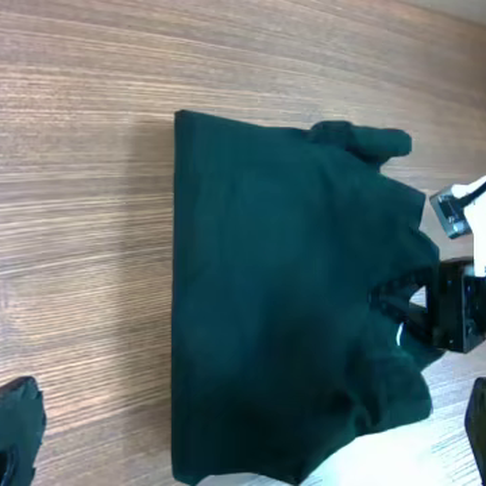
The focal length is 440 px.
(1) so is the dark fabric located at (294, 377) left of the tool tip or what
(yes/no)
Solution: no
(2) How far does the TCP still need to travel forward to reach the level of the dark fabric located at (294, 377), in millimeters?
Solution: Approx. 211 millimeters.
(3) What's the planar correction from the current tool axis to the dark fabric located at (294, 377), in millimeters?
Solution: Right: 31 millimeters / down: 191 millimeters.
